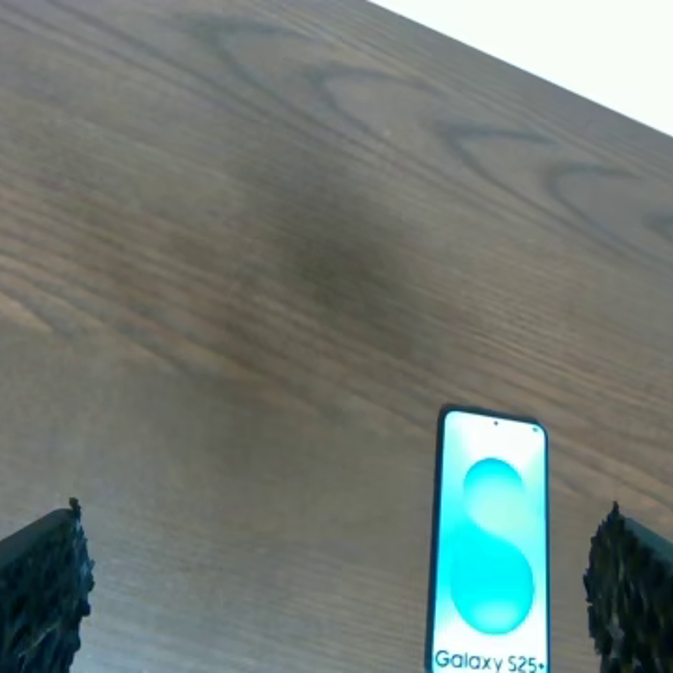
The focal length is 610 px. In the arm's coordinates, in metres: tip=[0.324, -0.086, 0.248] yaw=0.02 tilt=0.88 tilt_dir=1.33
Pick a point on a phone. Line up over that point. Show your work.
Phone: at (492, 546)
Where the gripper would land: (199, 571)
Error right in the picture: about 0.170 m
Error up in the picture: about 0.016 m
Picture right, in the arm's axes = (cos(yaw), sin(yaw)) = (cos(0.02), sin(0.02)) = (1.000, 0.020)
Picture up, in the arm's axes = (-sin(yaw), cos(yaw)) = (-0.020, 1.000)
Move = error right * picture right + error up * picture up = 0.170 * (1.000, 0.020) + 0.016 * (-0.020, 1.000) = (0.170, 0.019) m
Goal = tip + move = (0.324, -0.086) + (0.170, 0.019) = (0.494, -0.067) m
Length of the move = sqrt(0.170^2 + 0.019^2) = 0.171 m
Lined up already (within 0.02 m)? 0.171 >= 0.02, so no
